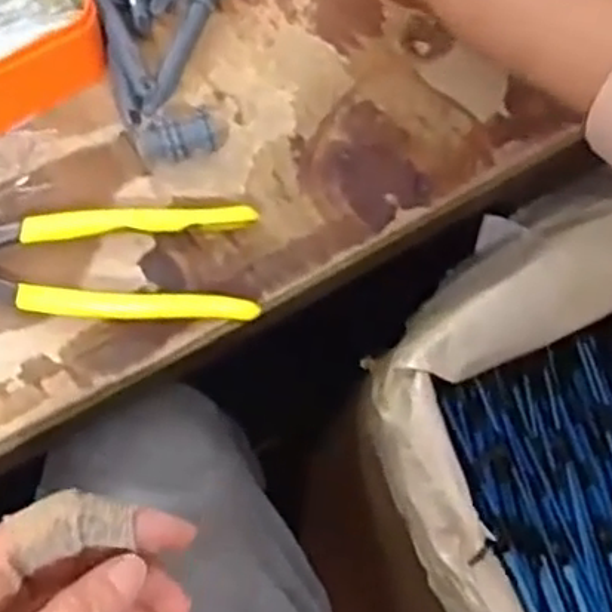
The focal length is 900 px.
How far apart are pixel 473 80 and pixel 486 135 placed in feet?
0.109

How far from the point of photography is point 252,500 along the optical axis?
1.567ft

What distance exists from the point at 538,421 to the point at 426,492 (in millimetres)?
189

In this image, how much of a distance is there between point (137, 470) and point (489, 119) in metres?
0.251

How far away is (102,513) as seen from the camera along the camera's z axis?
0.323 metres

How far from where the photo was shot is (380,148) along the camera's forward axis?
44.8cm

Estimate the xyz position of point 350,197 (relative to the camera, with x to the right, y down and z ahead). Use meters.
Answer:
(0.022, -0.053, 0.441)

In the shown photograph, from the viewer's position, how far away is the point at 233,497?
461mm

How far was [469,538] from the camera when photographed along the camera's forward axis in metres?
0.433

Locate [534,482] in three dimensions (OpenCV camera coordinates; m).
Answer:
(0.150, 0.116, 0.599)

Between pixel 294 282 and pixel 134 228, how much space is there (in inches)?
3.14

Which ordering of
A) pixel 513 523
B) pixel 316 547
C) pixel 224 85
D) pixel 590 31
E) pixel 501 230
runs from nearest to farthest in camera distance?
pixel 590 31 < pixel 224 85 < pixel 501 230 < pixel 513 523 < pixel 316 547

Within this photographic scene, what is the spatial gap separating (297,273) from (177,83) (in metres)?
0.116

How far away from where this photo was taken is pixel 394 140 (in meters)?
0.453

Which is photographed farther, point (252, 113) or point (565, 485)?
point (565, 485)

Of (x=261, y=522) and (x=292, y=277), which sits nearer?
(x=292, y=277)

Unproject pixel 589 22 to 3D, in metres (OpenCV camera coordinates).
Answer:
(0.115, -0.115, 0.369)

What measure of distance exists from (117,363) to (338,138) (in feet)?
0.512

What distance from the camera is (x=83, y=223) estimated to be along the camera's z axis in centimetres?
41.7

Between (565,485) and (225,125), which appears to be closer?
(225,125)

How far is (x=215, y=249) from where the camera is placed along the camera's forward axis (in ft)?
1.399

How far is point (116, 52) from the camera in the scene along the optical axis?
43.4 cm

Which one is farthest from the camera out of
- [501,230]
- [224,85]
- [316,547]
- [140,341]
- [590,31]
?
[316,547]
